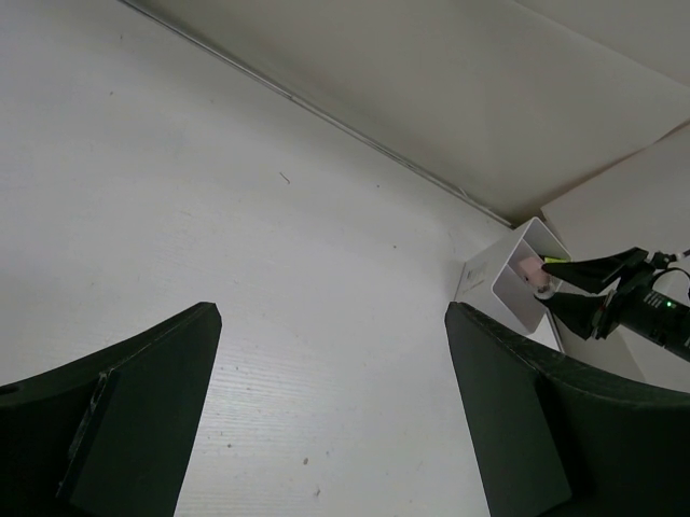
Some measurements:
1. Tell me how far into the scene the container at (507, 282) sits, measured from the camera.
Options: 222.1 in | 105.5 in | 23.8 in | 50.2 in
23.8 in
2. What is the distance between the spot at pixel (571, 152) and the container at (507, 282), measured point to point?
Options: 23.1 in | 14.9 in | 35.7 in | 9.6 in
14.9 in
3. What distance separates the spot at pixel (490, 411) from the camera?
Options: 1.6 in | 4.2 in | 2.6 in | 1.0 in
4.2 in
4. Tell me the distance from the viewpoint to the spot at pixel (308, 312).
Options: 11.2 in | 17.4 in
17.4 in
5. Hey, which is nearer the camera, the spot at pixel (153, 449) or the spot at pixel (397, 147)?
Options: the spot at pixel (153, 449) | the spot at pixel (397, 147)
the spot at pixel (153, 449)
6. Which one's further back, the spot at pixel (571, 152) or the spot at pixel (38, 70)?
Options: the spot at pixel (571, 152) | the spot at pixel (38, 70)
the spot at pixel (571, 152)
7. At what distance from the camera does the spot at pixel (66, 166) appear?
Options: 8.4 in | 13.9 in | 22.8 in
13.9 in
